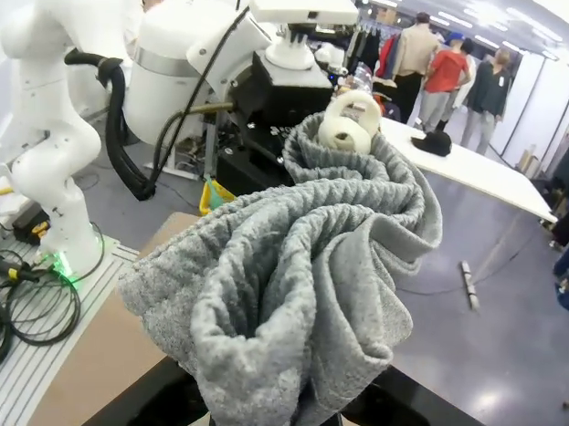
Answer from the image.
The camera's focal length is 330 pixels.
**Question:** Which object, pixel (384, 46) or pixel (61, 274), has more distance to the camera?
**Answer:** pixel (384, 46)

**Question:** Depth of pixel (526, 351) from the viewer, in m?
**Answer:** 1.68

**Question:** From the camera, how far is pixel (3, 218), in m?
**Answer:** 0.79

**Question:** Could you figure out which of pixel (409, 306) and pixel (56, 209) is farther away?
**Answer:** pixel (409, 306)

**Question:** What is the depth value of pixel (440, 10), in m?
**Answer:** 4.75

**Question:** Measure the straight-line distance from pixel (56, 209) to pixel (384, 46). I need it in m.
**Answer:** 3.63

